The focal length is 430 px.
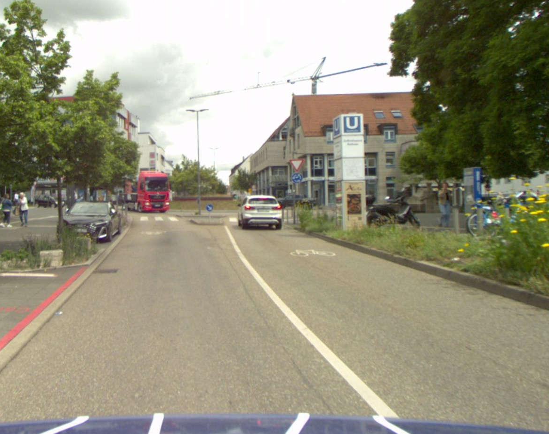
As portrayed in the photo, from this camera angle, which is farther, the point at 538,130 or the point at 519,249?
the point at 538,130

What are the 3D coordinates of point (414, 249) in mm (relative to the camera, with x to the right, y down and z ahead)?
(2724, 671, 10151)

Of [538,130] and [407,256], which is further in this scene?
[538,130]

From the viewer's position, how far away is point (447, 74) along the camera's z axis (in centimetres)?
1910

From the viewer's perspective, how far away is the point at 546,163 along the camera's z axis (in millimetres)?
16471

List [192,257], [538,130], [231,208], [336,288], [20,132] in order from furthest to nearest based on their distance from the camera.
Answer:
[231,208] > [538,130] > [192,257] > [20,132] > [336,288]

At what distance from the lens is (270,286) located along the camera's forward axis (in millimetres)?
8036

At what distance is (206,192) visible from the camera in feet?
154

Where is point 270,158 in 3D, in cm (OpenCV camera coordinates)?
(-143, -1030, 7756)

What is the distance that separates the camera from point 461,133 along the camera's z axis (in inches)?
736

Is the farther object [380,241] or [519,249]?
[380,241]

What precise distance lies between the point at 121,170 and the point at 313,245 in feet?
37.2

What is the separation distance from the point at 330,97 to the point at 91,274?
2462 inches

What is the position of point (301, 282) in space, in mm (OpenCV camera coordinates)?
(384, 1214, 8424)

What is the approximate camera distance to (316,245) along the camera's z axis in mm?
14619

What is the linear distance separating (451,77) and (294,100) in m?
50.5

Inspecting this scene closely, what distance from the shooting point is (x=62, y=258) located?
32.5 ft

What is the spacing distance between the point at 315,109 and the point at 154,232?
164ft

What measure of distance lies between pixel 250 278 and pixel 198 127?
1029 inches

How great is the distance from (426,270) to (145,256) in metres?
6.95

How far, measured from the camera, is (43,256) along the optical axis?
29.9 feet

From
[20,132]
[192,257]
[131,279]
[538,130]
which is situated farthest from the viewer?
[538,130]

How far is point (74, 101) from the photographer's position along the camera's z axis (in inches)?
389
